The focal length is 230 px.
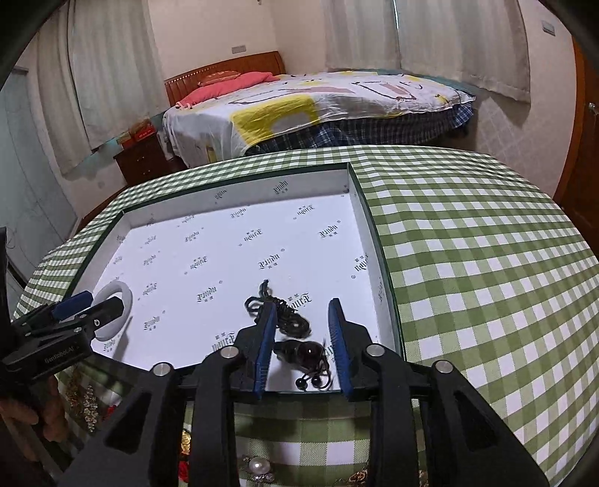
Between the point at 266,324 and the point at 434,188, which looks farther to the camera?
the point at 434,188

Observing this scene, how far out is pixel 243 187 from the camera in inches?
9.82

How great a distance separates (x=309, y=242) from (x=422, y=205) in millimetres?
131

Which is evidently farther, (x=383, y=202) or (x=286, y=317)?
(x=383, y=202)

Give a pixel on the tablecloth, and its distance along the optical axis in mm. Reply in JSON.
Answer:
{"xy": [486, 262], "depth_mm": 154}

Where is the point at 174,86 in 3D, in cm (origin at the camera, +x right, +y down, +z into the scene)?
(-130.0, -166.5, 160.9)

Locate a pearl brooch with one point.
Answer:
[258, 466]

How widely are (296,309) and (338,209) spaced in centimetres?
11.6

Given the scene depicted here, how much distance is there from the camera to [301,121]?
49.7cm

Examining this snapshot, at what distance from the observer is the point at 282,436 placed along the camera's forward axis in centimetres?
9.7

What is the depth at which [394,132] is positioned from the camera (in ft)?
2.29

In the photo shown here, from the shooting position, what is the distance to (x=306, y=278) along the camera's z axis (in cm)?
17.4

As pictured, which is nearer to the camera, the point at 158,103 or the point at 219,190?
the point at 219,190

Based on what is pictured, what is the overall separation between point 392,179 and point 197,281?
253 millimetres

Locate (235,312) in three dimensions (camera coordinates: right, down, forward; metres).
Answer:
(-0.050, 0.046, 0.161)

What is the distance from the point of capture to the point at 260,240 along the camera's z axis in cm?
21.3

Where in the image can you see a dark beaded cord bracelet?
(310,353)

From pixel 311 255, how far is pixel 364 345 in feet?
0.38

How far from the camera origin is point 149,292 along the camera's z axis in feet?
0.61

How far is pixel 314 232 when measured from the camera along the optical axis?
0.21 m

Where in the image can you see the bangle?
(127,300)
